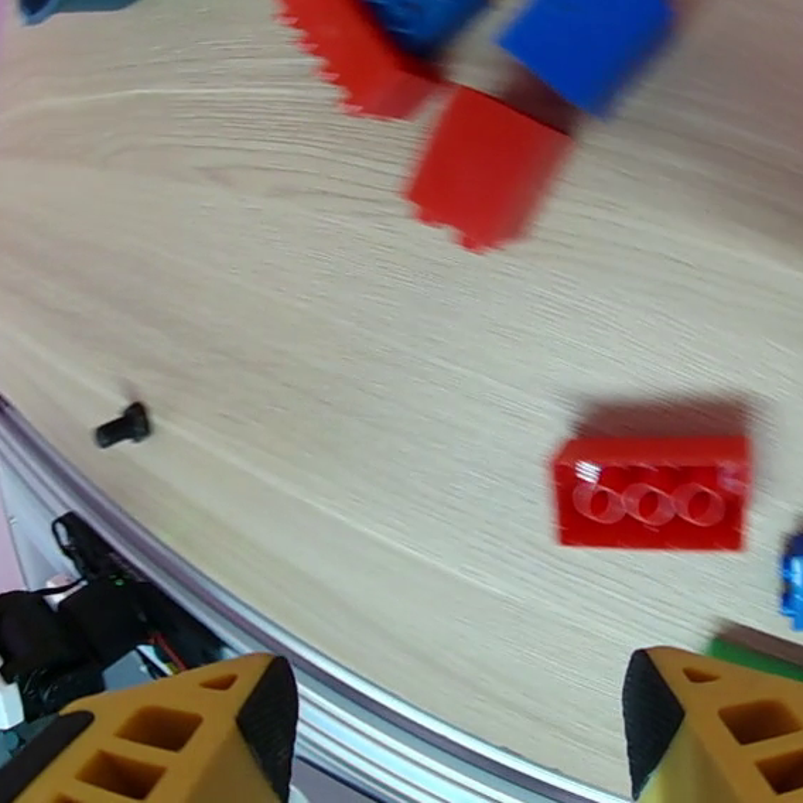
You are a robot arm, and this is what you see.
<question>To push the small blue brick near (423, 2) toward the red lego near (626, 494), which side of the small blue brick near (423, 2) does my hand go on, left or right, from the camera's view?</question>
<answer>Left</answer>
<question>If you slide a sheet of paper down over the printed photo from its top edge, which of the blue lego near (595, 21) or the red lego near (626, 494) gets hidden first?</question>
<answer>The blue lego</answer>
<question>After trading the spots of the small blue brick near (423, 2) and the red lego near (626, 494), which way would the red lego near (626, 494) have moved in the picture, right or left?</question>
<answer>Left</answer>
